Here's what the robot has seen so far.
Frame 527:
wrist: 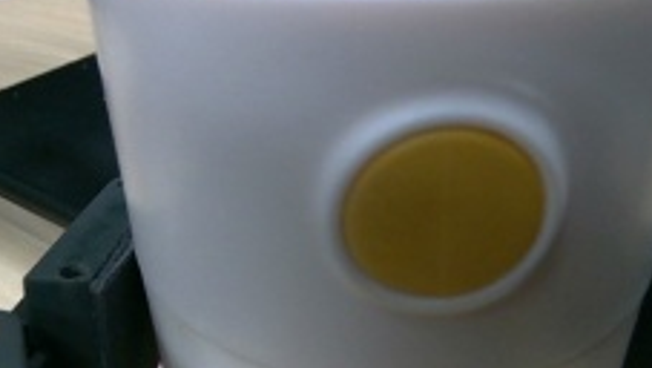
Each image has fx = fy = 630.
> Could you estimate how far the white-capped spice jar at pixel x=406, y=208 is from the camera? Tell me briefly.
0.048 meters.
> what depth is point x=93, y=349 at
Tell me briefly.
Around 0.070 meters.
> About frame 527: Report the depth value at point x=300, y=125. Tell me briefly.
0.046 meters from the camera.
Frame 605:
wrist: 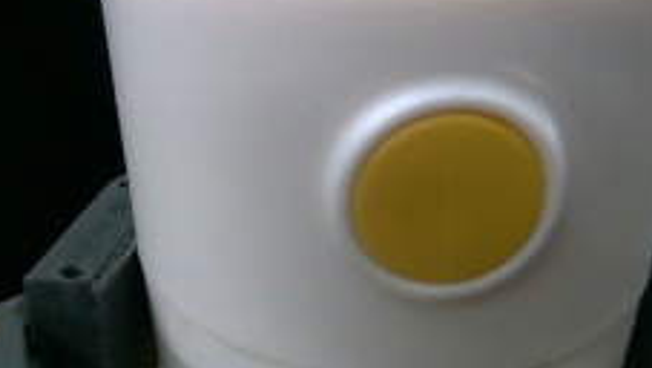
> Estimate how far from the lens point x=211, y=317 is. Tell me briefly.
The camera is 0.062 meters from point x=211, y=317.
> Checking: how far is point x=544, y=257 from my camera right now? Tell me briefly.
About 0.056 meters from the camera.
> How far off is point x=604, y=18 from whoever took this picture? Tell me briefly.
Its depth is about 0.048 meters.
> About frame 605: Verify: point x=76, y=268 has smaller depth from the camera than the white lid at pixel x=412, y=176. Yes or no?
No.
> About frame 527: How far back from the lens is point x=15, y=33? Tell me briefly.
Maybe 0.486 meters.
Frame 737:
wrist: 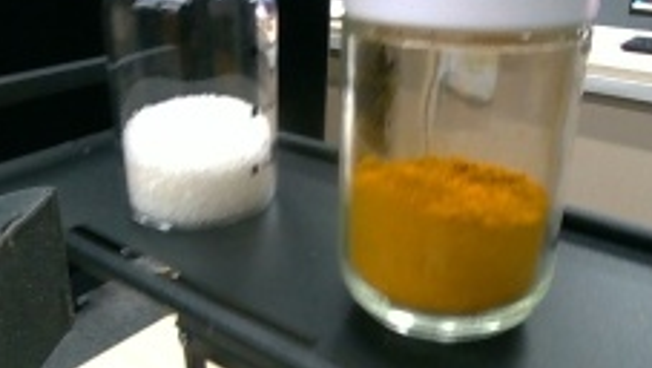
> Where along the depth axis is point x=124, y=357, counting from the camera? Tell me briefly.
The camera is 0.624 meters from point x=124, y=357.
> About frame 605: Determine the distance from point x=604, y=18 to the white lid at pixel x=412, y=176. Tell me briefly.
About 0.019 meters apart.
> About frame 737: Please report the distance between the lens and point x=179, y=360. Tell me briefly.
About 0.624 meters.
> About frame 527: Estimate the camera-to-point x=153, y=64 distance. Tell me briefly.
Estimated at 0.049 meters.
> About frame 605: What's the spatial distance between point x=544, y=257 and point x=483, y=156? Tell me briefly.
roughly 0.013 meters
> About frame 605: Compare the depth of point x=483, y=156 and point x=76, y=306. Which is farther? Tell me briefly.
My answer is point x=76, y=306.
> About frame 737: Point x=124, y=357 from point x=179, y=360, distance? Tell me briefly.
The distance is about 0.055 meters.
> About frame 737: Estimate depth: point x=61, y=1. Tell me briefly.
Estimated at 1.331 meters.
